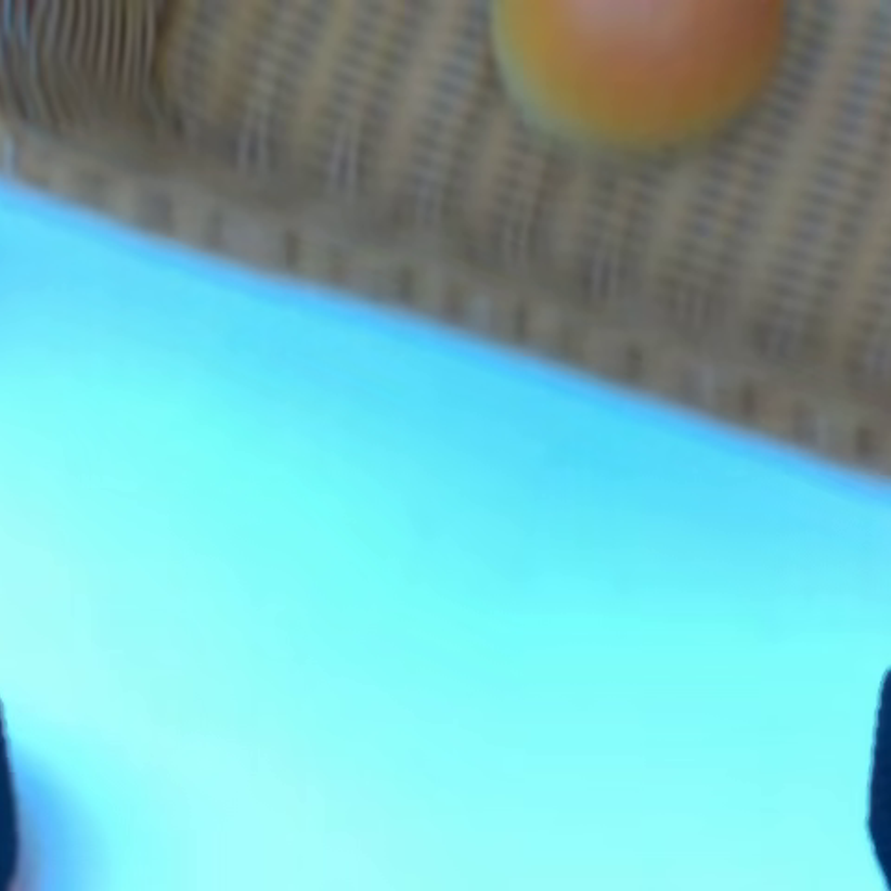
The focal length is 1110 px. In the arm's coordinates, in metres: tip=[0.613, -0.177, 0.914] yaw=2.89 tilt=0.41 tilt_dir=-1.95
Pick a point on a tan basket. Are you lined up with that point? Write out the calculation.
Tan basket: pixel (786, 279)
Going straight down, the gripper lands at: (382, 579)
Gap right in the image ~ 0.105 m
Gap up in the image ~ 0.079 m
Image right, in the arm's axes = (cos(yaw), sin(yaw)) = (cos(2.89), sin(2.89)) = (-0.969, 0.249)
Image up, in the arm's axes = (-sin(yaw), cos(yaw)) = (-0.249, -0.969)
Move = gap right * image right + gap up * image up = 0.105 * (-0.969, 0.249) + 0.079 * (-0.249, -0.969) = (-0.121, -0.050) m
Target = tip + move = (0.613, -0.177) + (-0.121, -0.050) = (0.492, -0.227) m
Length of the move = sqrt((-0.121)**2 + (-0.050)**2) = 0.131 m
Lined up (within 0.02 m)? 0.131 >= 0.02, so no
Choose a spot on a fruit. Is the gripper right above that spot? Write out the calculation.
Fruit: pixel (620, 73)
Going straight down, the gripper lands at: (382, 579)
Gap right in the image ~ 0.052 m
Gap up in the image ~ 0.118 m
Image right, in the arm's axes = (cos(yaw), sin(yaw)) = (cos(2.89), sin(2.89)) = (-0.969, 0.249)
Image up, in the arm's axes = (-sin(yaw), cos(yaw)) = (-0.249, -0.969)
Move = gap right * image right + gap up * image up = 0.052 * (-0.969, 0.249) + 0.118 * (-0.249, -0.969) = (-0.080, -0.101) m
Target = tip + move = (0.613, -0.177) + (-0.080, -0.101) = (0.533, -0.278) m
Length of the move = sqrt((-0.080)**2 + (-0.101)**2) = 0.129 m
Lined up (within 0.02 m)? 0.129 >= 0.02, so no
